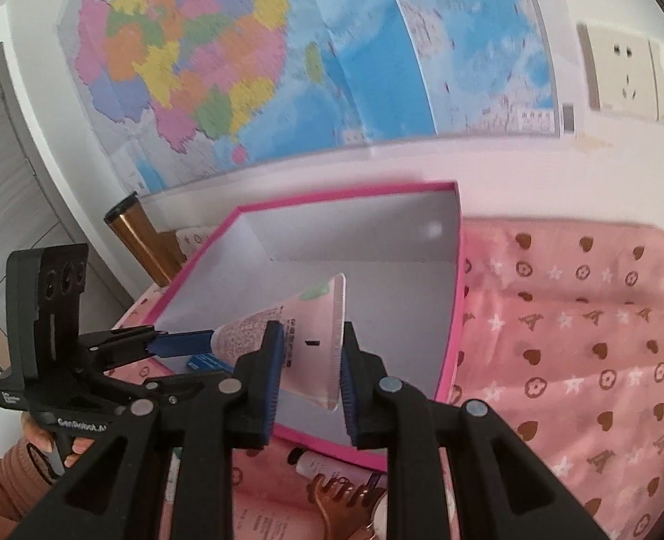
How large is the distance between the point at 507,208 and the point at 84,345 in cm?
41.7

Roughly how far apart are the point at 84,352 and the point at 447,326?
312 mm

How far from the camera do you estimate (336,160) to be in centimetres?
33.0

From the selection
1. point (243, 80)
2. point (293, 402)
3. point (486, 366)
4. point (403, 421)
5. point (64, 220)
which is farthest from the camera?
point (64, 220)

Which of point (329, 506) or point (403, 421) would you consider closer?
point (403, 421)

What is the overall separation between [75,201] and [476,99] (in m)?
1.587

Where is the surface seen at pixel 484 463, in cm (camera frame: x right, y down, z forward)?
(3.6, 4.5, 4.9)

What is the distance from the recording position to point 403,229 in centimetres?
31.5

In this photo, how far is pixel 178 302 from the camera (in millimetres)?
303

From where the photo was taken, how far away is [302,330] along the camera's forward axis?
124 mm

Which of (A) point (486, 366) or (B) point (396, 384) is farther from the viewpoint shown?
(A) point (486, 366)

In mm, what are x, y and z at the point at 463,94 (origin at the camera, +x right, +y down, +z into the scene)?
(127, -160, 213)

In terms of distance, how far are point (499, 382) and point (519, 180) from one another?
19.7 cm

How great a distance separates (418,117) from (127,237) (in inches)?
20.56

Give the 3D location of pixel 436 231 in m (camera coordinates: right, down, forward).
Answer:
(0.113, -0.041, 0.298)

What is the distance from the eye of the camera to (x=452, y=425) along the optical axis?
67 millimetres

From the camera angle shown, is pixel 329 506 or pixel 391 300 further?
pixel 391 300

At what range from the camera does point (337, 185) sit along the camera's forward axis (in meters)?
0.355

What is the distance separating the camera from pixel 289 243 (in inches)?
15.86

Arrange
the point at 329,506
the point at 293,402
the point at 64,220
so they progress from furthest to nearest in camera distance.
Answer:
the point at 64,220 > the point at 293,402 > the point at 329,506

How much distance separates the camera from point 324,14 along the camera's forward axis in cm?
20.2

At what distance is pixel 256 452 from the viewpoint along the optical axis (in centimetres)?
23.0

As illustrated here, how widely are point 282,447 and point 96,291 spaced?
147.2cm
